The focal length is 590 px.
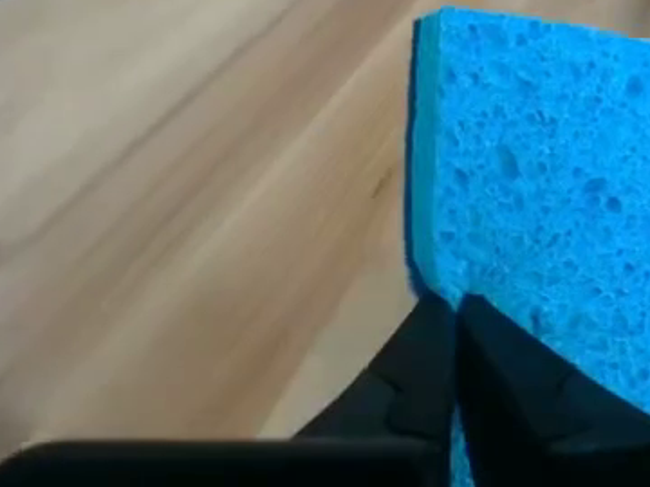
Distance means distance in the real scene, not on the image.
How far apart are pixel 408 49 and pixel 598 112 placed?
150mm

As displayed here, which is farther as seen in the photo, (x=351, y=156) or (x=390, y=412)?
(x=351, y=156)

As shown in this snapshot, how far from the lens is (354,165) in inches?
8.27

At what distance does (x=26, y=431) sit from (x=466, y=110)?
0.394ft

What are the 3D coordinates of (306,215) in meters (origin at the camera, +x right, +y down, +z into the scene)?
(-0.006, -0.009, 0.193)

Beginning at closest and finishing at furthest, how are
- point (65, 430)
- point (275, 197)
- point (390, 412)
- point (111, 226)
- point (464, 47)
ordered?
point (390, 412) < point (464, 47) < point (65, 430) < point (111, 226) < point (275, 197)

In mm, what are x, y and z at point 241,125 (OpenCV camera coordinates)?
(-27, -39, 194)

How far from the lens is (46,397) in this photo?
0.15 meters

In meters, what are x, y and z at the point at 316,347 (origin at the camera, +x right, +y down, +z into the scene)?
(-0.002, 0.031, 0.179)

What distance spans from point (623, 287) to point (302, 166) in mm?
119

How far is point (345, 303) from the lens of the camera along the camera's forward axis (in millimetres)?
189

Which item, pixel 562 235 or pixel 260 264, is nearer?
pixel 562 235

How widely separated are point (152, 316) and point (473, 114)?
0.335 feet

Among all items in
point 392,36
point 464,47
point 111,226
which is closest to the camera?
point 464,47

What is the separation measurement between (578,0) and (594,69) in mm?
269

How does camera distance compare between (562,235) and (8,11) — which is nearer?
(562,235)

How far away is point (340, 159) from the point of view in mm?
208

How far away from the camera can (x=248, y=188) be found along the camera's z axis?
0.614 ft

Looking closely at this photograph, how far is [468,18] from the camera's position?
0.341 feet

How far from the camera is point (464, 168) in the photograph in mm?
103

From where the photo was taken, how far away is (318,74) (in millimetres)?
216

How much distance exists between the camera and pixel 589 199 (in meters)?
0.10
